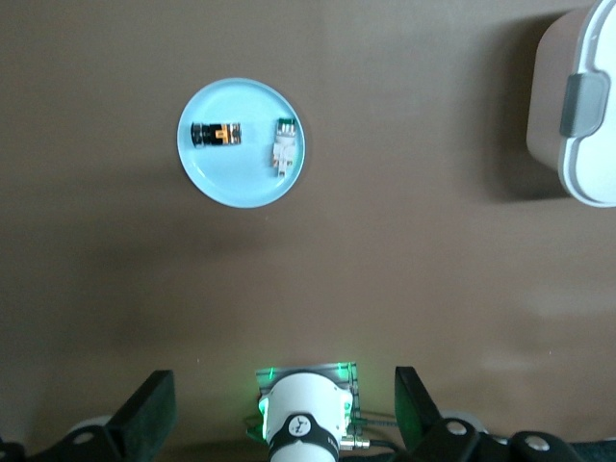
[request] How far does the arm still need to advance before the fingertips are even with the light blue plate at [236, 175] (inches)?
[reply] 16.4
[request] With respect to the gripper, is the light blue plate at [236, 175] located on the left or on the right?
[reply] left
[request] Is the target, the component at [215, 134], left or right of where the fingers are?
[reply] left
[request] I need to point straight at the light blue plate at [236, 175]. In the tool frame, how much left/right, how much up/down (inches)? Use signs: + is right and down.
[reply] (-4.1, -4.6)
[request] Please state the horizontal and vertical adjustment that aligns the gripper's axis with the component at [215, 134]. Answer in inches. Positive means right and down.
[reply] (-5.0, -6.8)
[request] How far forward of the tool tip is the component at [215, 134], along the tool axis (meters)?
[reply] 0.379
